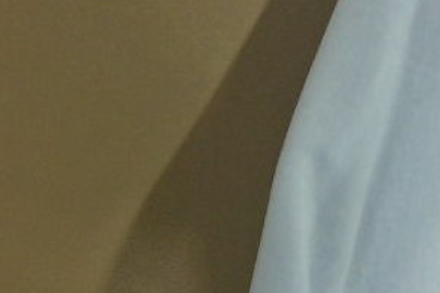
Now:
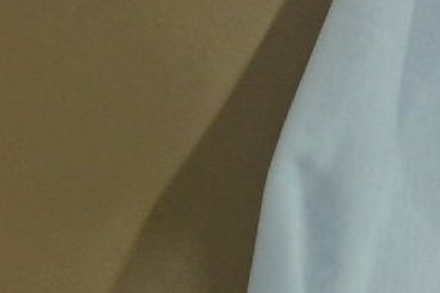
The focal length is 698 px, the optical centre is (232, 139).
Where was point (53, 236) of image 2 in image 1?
[50, 235]
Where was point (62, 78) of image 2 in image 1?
[57, 77]
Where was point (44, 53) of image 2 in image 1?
[38, 52]
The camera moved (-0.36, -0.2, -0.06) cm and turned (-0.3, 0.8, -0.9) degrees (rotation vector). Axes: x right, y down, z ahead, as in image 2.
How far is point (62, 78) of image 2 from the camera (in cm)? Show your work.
Same point in image 1: (57, 77)
Lens distortion: small
Corrected for the turn = (57, 77) rotated by (0.3, -0.8, 0.9) degrees = (48, 70)
Shift in x = 48 - 62 = -14 px
Pixels from centre = 48 - 232 = -184 px
Depth = (focal length · move right - pixels from centre · move ahead) / shift = (698 · (-0.36) - (-184) · (-0.06)) / (-14) = (-251.28 - 11.04) / (-14) = -262.32 / (-14) = 18.7 cm
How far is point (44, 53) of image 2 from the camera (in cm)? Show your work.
Same point in image 1: (38, 52)
Lens distortion: small
Corrected for the turn = (38, 52) rotated by (0.3, -0.8, 0.9) degrees = (29, 45)
Shift in x = 29 - 44 = -15 px
Pixels from centre = 29 - 232 = -203 px
Depth = (focal length · move right - pixels from centre · move ahead) / shift = (698 · (-0.36) - (-203) · (-0.06)) / (-15) = (-251.28 - 12.18) / (-15) = -263.46 / (-15) = 17.6 cm
